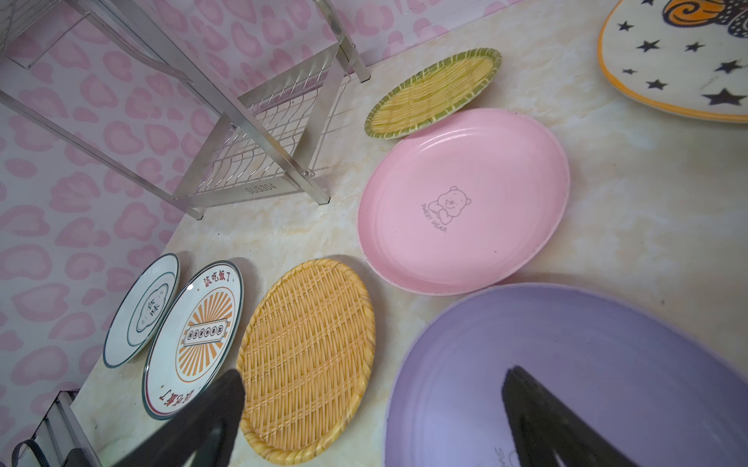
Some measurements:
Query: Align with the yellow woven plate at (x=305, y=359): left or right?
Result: Left, as far as I can tell.
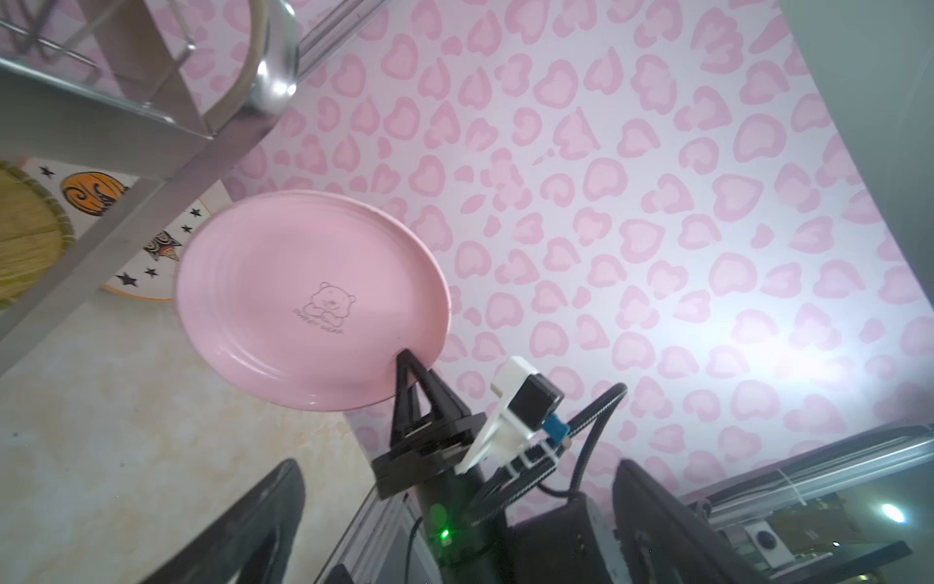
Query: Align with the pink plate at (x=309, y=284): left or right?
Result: Left, as far as I can tell.
